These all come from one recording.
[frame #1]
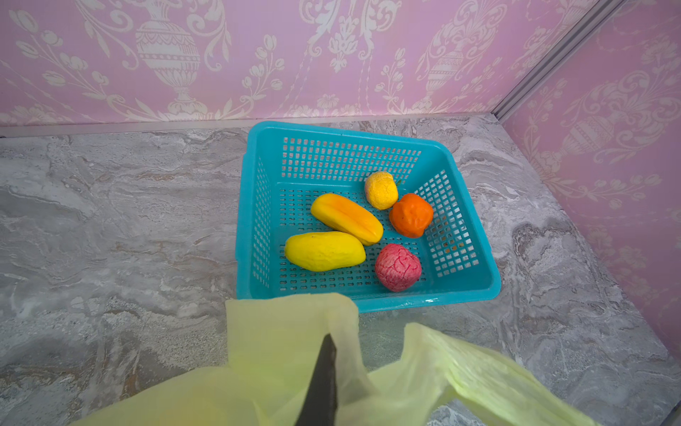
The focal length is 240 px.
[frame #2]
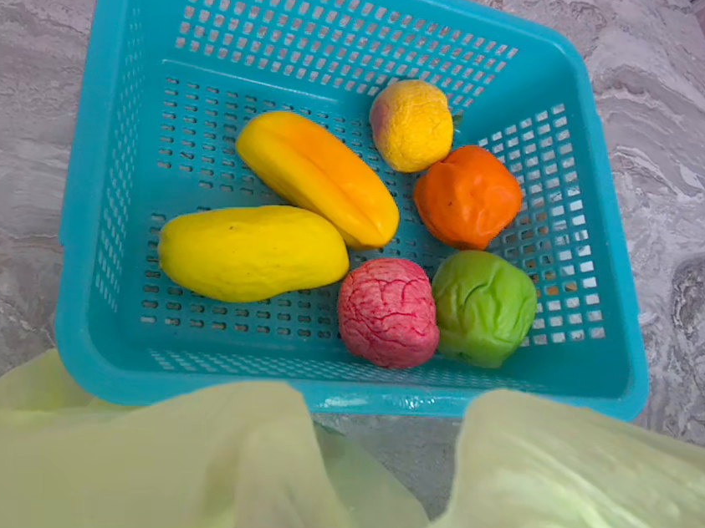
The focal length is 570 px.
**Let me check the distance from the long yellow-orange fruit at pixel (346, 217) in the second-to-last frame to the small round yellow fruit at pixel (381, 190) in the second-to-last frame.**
8.3 centimeters

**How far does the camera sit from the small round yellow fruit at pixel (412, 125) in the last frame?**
41.4 centimeters

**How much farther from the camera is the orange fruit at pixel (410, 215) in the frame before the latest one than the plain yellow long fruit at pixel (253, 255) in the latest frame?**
6.3 centimeters

